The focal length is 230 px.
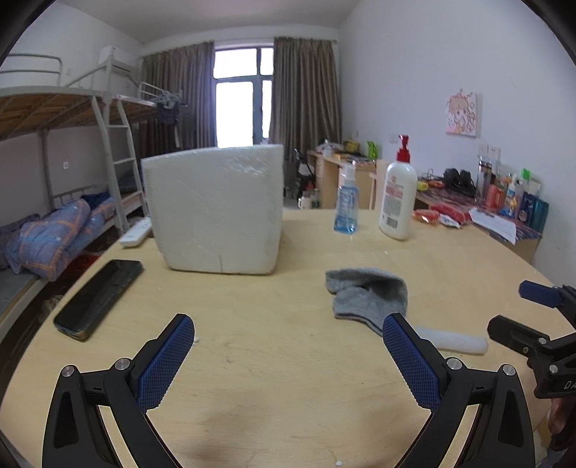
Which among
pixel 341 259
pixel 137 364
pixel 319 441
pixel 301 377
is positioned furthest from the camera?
pixel 341 259

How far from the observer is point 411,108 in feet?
5.075

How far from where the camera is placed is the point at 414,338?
0.080 metres

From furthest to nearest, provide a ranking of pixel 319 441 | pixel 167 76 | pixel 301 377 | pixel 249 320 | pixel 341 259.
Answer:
pixel 167 76 → pixel 341 259 → pixel 249 320 → pixel 301 377 → pixel 319 441

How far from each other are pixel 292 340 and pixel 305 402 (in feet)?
0.220

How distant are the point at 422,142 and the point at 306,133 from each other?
221.2 centimetres

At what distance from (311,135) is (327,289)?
3.553 m

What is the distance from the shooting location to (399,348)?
86 millimetres

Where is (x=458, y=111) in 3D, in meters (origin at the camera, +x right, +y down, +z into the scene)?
(1.106, -0.821, 1.015)

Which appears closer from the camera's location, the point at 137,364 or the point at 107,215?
the point at 137,364

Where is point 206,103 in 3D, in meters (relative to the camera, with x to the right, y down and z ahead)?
(-1.276, -2.097, 3.043)

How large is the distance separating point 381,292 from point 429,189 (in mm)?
966

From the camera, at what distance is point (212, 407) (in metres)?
0.128

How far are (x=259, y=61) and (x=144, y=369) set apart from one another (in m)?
4.150

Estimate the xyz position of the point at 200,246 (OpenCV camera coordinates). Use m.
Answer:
(-0.114, 0.015, 0.282)

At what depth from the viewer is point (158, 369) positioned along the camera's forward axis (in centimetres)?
6.5

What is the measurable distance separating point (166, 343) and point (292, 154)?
11.790ft

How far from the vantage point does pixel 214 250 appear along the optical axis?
0.284 metres

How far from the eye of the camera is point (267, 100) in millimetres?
3292

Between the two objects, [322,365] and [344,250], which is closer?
[322,365]

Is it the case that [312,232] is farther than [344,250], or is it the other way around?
[312,232]

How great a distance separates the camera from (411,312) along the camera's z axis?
0.742 feet

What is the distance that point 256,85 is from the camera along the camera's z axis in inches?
124.70
